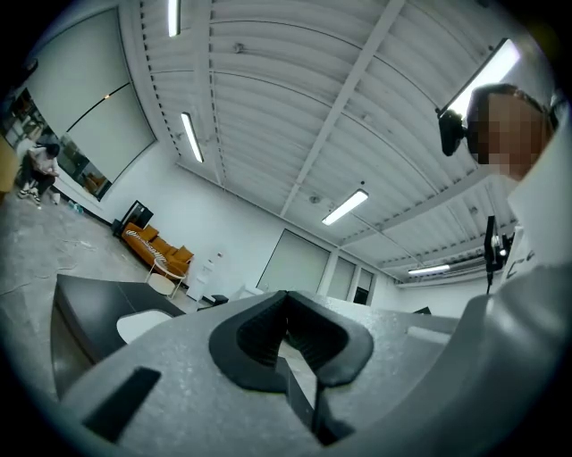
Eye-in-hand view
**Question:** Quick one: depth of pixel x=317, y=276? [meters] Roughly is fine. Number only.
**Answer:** 3.7

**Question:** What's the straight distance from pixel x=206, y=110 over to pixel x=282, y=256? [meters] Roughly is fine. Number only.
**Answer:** 3.7

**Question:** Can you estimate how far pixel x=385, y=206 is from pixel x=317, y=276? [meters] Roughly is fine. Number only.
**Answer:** 2.6

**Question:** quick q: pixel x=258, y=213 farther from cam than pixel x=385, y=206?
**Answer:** Yes

